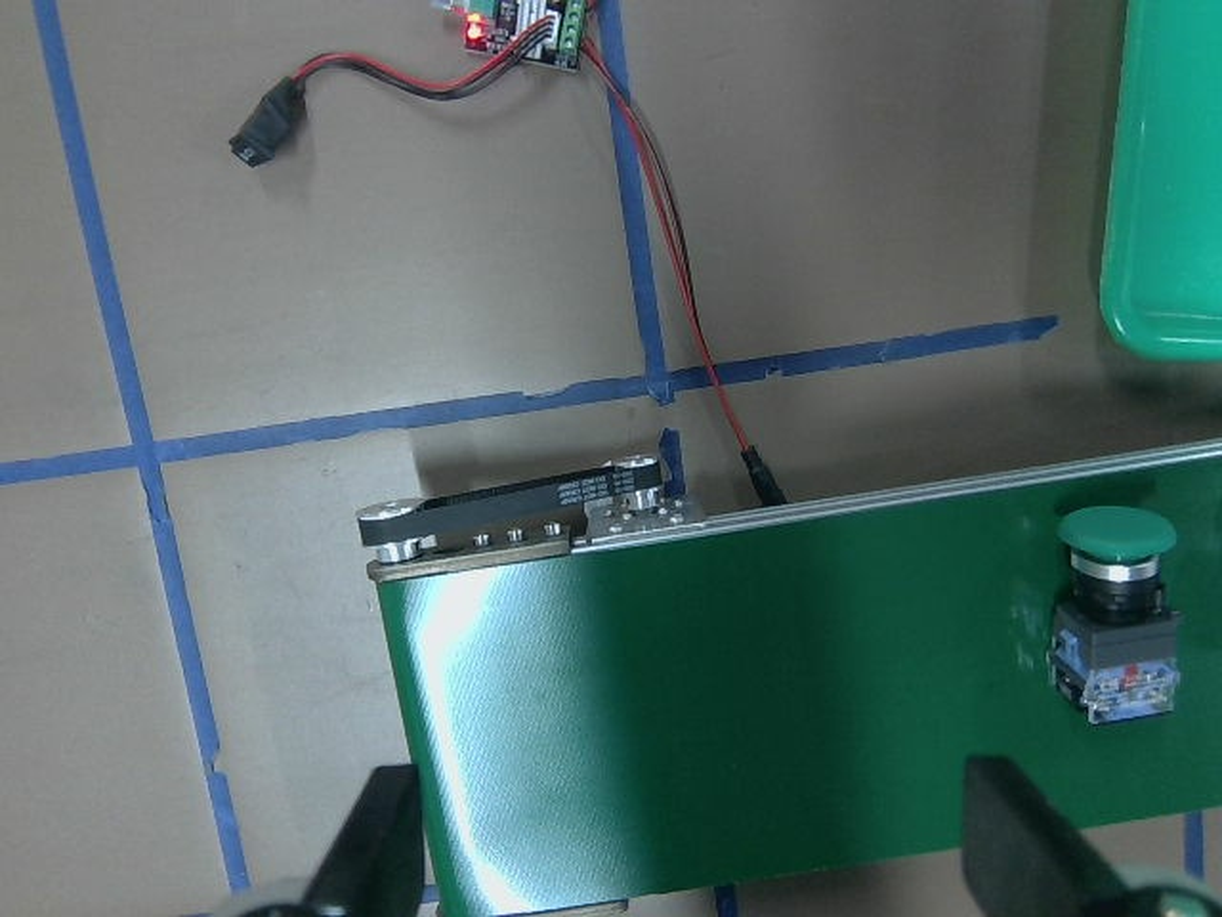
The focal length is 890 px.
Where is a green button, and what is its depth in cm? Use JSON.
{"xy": [1110, 533], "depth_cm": 33.3}
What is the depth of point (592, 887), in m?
0.36
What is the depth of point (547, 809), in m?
0.35
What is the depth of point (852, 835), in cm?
35.9
